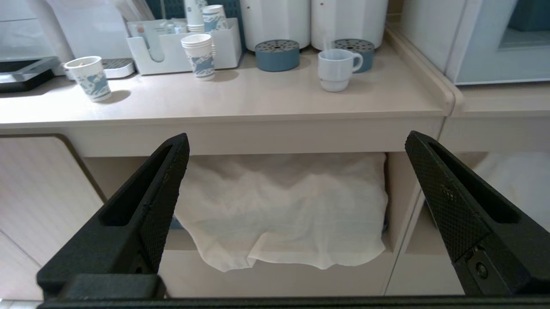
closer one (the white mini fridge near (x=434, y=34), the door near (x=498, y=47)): the door
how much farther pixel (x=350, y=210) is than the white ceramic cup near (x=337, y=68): 25 cm
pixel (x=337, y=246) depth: 84 cm
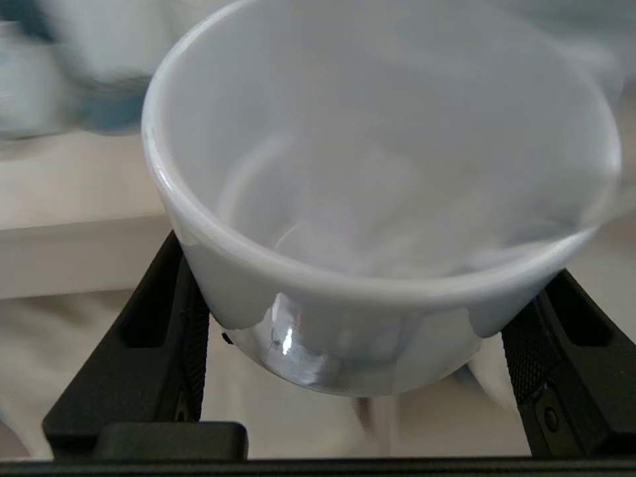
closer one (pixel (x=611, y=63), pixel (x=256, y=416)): pixel (x=611, y=63)
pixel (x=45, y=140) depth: 62 cm
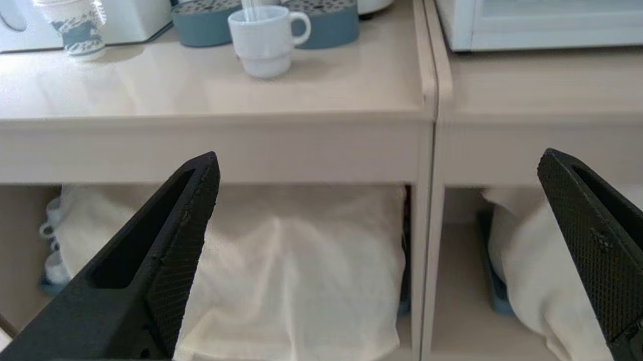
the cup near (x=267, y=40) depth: 50 cm
